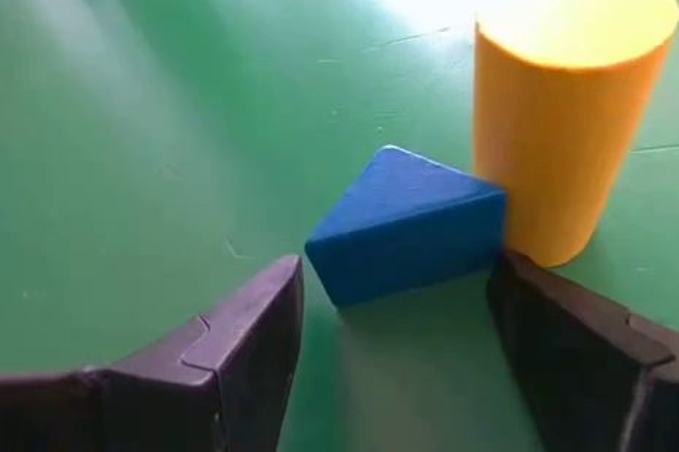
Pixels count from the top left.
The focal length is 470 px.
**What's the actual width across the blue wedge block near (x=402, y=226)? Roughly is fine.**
About 4 cm.

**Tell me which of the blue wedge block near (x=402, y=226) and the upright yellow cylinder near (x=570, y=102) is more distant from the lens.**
The blue wedge block.

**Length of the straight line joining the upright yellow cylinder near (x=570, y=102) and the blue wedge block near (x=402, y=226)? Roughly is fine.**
About 4 cm.

